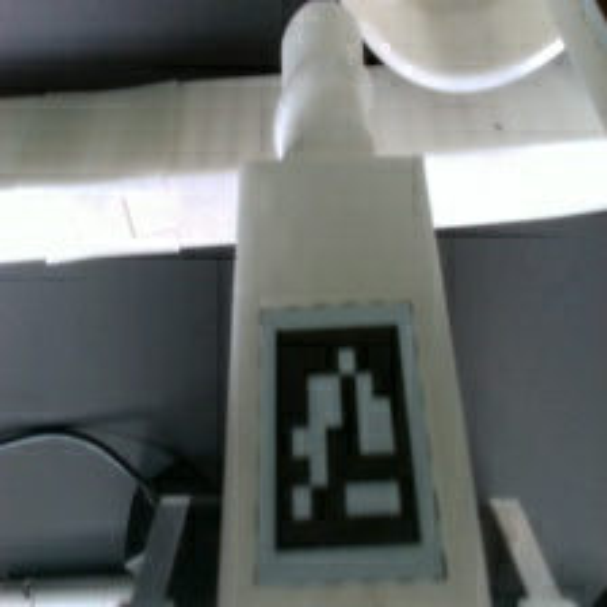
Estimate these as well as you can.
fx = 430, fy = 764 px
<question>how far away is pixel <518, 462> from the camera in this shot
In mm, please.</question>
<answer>approx. 309 millimeters</answer>
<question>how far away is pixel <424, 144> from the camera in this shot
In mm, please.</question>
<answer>approx. 145 millimeters</answer>
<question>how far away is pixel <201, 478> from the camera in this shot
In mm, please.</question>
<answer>approx. 307 millimeters</answer>
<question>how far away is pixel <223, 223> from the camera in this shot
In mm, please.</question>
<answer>approx. 154 millimeters</answer>
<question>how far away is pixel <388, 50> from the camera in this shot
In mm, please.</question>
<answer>approx. 130 millimeters</answer>
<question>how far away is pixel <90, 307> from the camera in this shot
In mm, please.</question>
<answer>approx. 223 millimeters</answer>
